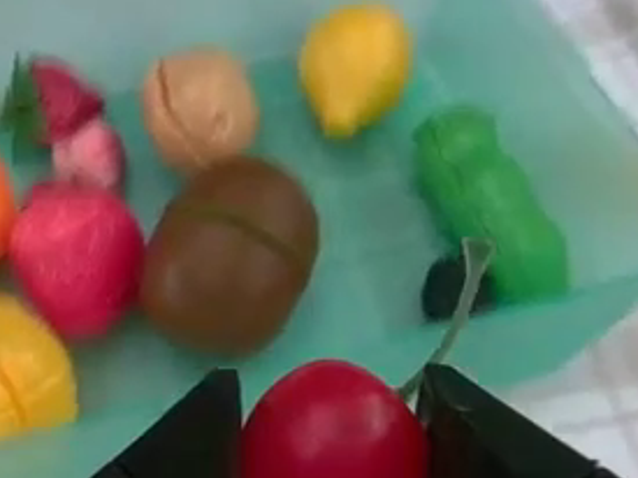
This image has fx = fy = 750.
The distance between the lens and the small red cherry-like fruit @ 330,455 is 9cm.
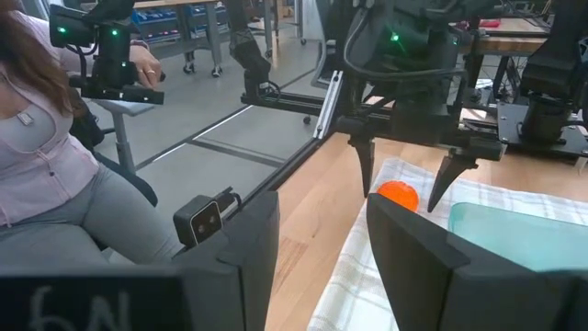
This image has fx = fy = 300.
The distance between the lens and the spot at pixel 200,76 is 437cm.
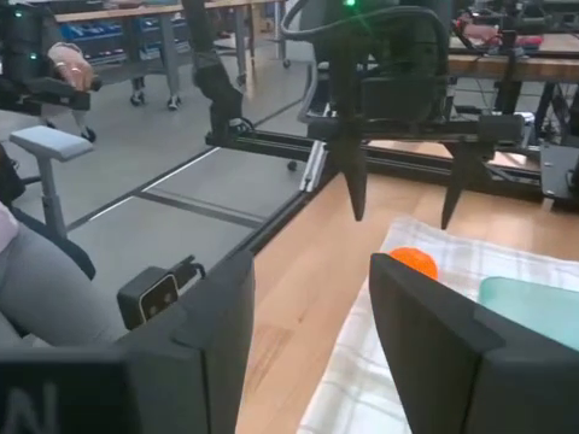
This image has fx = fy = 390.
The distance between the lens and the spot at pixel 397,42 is 32cm.
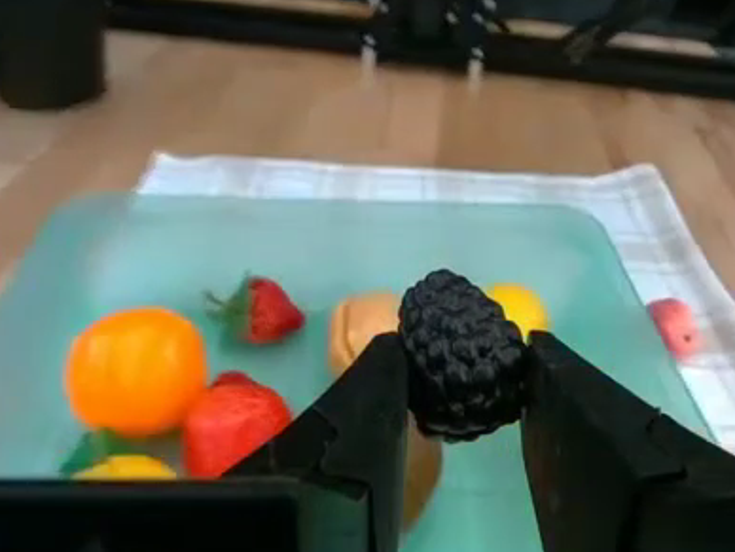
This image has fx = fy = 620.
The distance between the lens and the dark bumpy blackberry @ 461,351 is 10cm.
